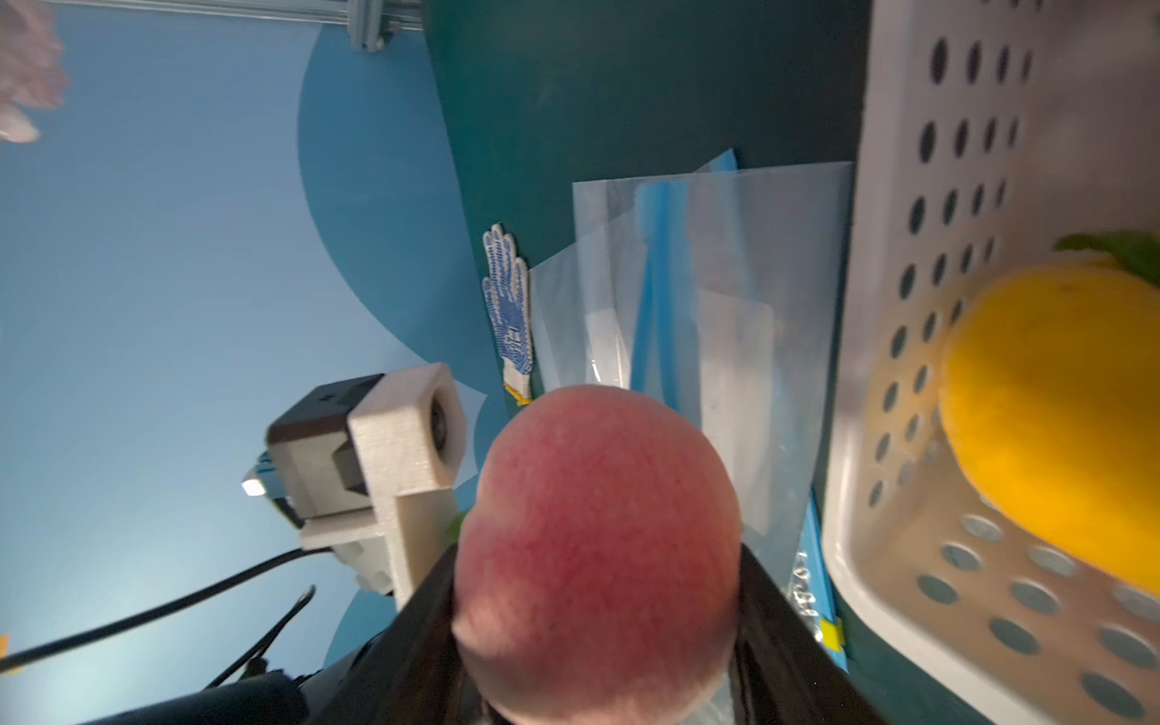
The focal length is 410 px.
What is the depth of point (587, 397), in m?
0.086
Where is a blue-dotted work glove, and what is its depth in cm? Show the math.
Position in the image: (505, 283)
Edge pixels: (503, 231), (510, 393)
Span in pixels = √((510 − 503)² + (393 − 231)²) = 162 px
Real span ≈ 22.7 cm
Distance = focal length × real span ÷ span in pixels = 410 × 22.7 ÷ 162 = 57.5 cm
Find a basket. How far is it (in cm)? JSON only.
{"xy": [1009, 154], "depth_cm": 10.9}
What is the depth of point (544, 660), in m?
0.068
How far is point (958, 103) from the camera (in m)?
0.089
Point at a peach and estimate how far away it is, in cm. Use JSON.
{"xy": [594, 625], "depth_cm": 6.9}
